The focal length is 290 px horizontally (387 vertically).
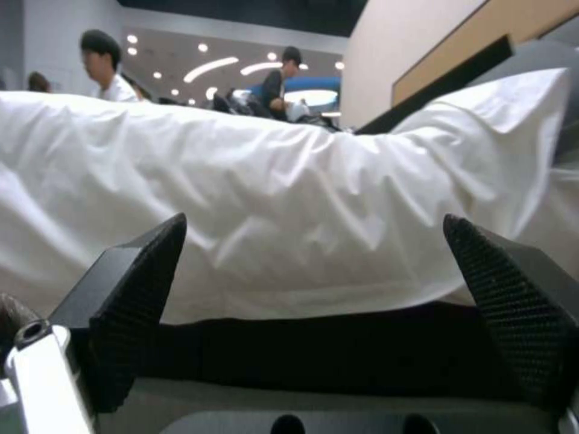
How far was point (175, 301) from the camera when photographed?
1.183 feet

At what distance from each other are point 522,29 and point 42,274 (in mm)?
1518

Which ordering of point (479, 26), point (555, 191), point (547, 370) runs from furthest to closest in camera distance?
point (479, 26) → point (555, 191) → point (547, 370)

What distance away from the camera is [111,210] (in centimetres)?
35.7

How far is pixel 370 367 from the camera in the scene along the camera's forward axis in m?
0.441

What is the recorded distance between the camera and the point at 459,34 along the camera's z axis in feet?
4.967

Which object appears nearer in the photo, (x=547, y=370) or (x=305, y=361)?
(x=547, y=370)

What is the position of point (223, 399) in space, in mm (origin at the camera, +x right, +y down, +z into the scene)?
(-96, 195, 417)

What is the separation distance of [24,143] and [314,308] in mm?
398

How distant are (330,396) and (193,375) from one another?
20.1cm

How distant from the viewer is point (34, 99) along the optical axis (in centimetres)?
39.0

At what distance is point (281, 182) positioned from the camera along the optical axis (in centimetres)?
35.1

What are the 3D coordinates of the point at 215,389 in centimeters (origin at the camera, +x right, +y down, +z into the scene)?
(-10.8, 18.5, 42.0)

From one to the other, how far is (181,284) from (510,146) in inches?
15.80

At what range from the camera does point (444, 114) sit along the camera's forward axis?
39.3 centimetres

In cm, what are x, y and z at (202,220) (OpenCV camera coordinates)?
(-10.4, 0.4, 34.6)

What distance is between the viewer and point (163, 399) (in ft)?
1.330

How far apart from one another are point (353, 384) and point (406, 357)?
87 millimetres

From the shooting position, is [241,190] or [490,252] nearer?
[490,252]

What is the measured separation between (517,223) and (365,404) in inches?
10.85

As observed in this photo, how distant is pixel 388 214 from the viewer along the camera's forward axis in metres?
0.338

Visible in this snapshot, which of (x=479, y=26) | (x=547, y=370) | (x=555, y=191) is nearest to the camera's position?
(x=547, y=370)

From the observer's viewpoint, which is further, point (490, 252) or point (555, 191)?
point (555, 191)
